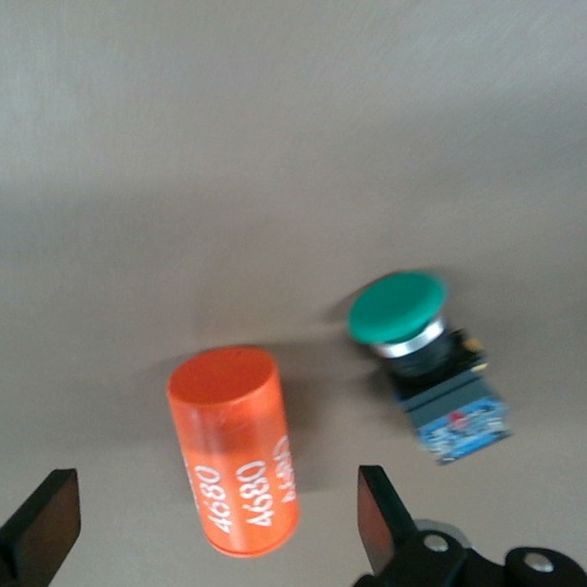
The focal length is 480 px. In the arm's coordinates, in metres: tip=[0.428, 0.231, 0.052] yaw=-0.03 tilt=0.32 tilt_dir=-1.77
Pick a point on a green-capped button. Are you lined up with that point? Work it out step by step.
Green-capped button: pixel (421, 355)
Spot straight below the gripper: (227, 436)
Gap right in the picture ~ 0.075 m
Gap up in the picture ~ 0.029 m
Picture right, in the arm's axes = (cos(yaw), sin(yaw)) = (cos(-0.03), sin(-0.03)) = (1.000, -0.030)
Picture up, in the arm's axes = (-sin(yaw), cos(yaw)) = (0.030, 1.000)
Move = gap right * picture right + gap up * picture up = 0.075 * (1.000, -0.030) + 0.029 * (0.030, 1.000) = (0.076, 0.027) m
Target = tip + move = (0.428, 0.231) + (0.076, 0.027) = (0.504, 0.258) m
Distance to move = sqrt(0.076**2 + 0.027**2) = 0.081 m
Lined up (within 0.02 m)? 0.081 >= 0.02, so no
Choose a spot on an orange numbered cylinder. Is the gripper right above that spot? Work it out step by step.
Orange numbered cylinder: pixel (232, 450)
Spot straight below the gripper: (227, 436)
Gap right in the picture ~ 0.002 m
Gap up in the picture ~ -0.006 m
Picture right, in the arm's axes = (cos(yaw), sin(yaw)) = (cos(-0.03), sin(-0.03)) = (1.000, -0.030)
Picture up, in the arm's axes = (-sin(yaw), cos(yaw)) = (0.030, 1.000)
Move = gap right * picture right + gap up * picture up = 0.002 * (1.000, -0.030) + (-0.006) * (0.030, 1.000) = (0.002, -0.006) m
Target = tip + move = (0.428, 0.231) + (0.002, -0.006) = (0.430, 0.225) m
Distance to move = sqrt(0.002**2 + (-0.006)**2) = 0.006 m
Lined up (within 0.02 m)? 0.006 < 0.02, so yes
